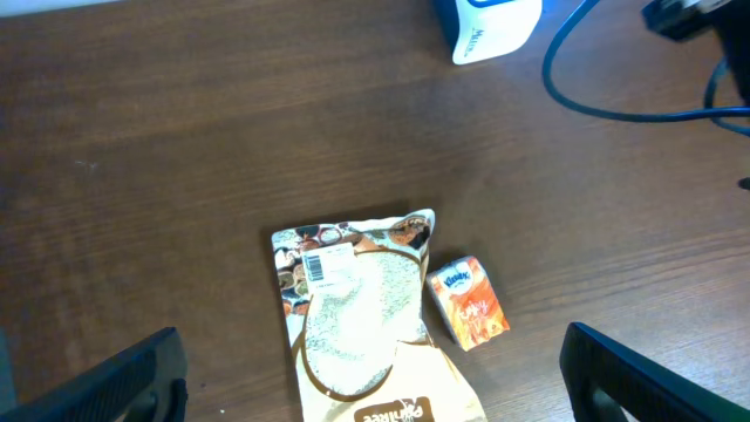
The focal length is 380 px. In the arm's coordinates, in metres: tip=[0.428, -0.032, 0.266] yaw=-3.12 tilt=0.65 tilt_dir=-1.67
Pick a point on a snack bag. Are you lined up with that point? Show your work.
Snack bag: pixel (353, 328)
Going straight down, the gripper lands at: (348, 302)
Error right in the image ~ 0.005 m
Error up in the image ~ -0.023 m
Image right, in the arm's axes = (cos(yaw), sin(yaw)) = (cos(-3.12), sin(-3.12)) = (-1.000, -0.022)
Image up, in the arm's axes = (-sin(yaw), cos(yaw)) = (0.022, -1.000)
Move = error right * image right + error up * image up = 0.005 * (-1.000, -0.022) + (-0.023) * (0.022, -1.000) = (-0.006, 0.023) m
Goal = tip + move = (0.428, -0.032) + (-0.006, 0.023) = (0.422, -0.009) m
Distance to move = sqrt((-0.006)**2 + 0.023**2) = 0.024 m
Lined up (within 0.02 m)? 0.024 >= 0.02, so no
